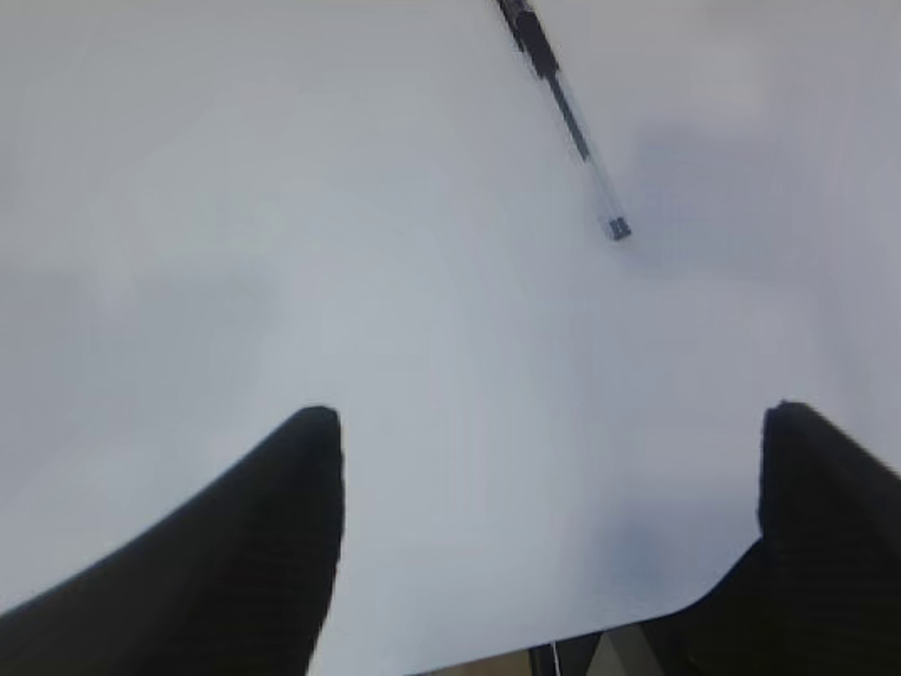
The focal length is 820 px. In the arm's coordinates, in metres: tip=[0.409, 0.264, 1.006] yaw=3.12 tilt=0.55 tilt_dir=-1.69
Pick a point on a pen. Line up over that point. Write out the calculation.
Pen: at (524, 22)
Going straight down, the gripper lands at: (511, 418)
Gap right in the image ≈ 0.002 m
Gap up in the image ≈ 0.178 m
Image right, in the arm's axes = (cos(yaw), sin(yaw)) = (cos(3.12), sin(3.12)) = (-1.000, 0.022)
Image up, in the arm's axes = (-sin(yaw), cos(yaw)) = (-0.022, -1.000)
Move = gap right · image right + gap up · image up = 0.002 · (-1.000, 0.022) + 0.178 · (-0.022, -1.000) = (-0.006, -0.178) m
Target = tip + move = (0.409, 0.264) + (-0.006, -0.178) = (0.403, 0.086) m
Distance to move = √((-0.006)² + (-0.178)²) = 0.178 m
Lined up before moving (within 0.02 m)? 0.178 ≥ 0.02, so no
